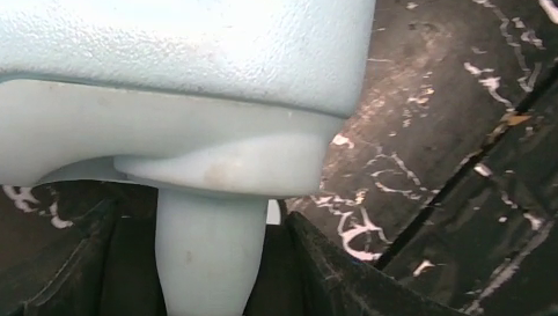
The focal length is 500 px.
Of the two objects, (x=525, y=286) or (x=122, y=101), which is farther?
(x=525, y=286)

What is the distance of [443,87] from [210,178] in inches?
11.31

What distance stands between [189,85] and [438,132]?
29.0cm

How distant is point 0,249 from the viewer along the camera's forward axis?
0.987 feet

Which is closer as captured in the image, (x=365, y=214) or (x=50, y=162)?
(x=50, y=162)

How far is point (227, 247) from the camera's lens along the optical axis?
0.336 feet

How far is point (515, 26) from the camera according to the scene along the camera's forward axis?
0.352m

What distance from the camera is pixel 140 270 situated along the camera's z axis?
0.355 feet

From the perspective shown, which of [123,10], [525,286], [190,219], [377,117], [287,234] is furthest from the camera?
[525,286]

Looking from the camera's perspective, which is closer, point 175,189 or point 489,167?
point 175,189

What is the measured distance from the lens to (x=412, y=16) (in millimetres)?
340

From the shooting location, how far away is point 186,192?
9.9cm

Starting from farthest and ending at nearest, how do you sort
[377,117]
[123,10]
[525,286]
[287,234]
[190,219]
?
[525,286] → [377,117] → [287,234] → [190,219] → [123,10]

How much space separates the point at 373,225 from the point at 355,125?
6.7 cm

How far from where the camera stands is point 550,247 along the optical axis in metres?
0.365

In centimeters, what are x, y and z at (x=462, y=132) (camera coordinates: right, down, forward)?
(11.9, -1.7, 35.0)

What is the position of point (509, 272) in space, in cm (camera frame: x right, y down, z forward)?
(15.4, 7.8, 36.1)

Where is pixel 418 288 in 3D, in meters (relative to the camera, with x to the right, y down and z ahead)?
(0.092, 0.088, 0.353)

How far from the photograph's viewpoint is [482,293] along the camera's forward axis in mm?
359

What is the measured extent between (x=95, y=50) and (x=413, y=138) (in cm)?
29.1

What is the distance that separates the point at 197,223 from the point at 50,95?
0.126 ft

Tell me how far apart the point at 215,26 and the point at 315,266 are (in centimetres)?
5.6

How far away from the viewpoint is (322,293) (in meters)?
0.104
